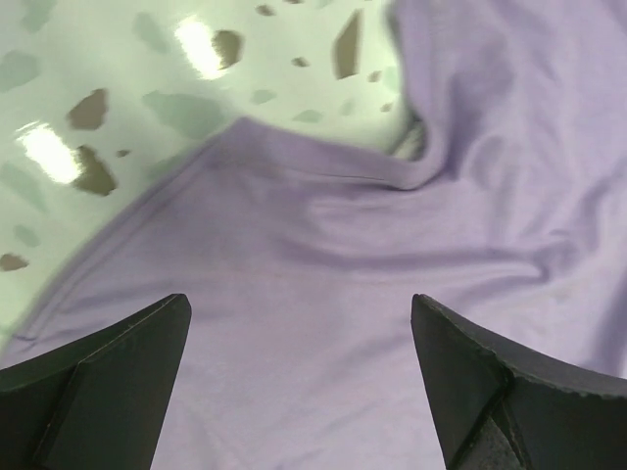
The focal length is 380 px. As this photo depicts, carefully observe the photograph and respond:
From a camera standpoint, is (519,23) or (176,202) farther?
(519,23)

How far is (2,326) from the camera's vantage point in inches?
7.05

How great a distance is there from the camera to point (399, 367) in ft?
0.904

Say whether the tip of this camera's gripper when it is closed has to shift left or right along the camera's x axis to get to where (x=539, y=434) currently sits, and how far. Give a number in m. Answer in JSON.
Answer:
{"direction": "right", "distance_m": 0.046}

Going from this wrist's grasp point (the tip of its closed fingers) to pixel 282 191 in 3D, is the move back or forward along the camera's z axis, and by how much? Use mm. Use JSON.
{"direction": "forward", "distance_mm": 55}

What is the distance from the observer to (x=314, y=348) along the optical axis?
244mm

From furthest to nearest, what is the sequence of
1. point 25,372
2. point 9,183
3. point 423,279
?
point 423,279
point 9,183
point 25,372

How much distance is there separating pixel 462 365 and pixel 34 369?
9.7cm

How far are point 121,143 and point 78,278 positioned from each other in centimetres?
6.9

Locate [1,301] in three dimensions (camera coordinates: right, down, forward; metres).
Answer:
(-0.148, 0.029, 0.175)

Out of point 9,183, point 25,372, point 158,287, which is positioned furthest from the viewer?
point 158,287

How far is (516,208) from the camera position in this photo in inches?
10.40

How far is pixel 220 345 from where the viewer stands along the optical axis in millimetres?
221

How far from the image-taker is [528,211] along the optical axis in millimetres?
269

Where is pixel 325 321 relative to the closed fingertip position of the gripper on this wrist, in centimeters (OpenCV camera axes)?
(1.2, 2.8, 9.3)

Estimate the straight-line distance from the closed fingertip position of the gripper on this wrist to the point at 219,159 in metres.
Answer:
0.085

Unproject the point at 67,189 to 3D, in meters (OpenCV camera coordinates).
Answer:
(-0.114, -0.022, 0.170)

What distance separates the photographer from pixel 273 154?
0.643 feet

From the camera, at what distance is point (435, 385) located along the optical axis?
11.9 cm

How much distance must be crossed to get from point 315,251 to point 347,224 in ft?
0.078

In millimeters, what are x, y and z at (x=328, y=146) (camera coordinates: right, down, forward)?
(5, -49, 204)

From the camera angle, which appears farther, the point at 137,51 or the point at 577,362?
the point at 577,362

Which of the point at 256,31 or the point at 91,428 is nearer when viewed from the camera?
the point at 91,428

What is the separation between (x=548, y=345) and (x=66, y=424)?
359 millimetres

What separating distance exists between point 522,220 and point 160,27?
0.251 m

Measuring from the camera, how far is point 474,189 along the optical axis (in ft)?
0.809

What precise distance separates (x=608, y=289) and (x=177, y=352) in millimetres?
363
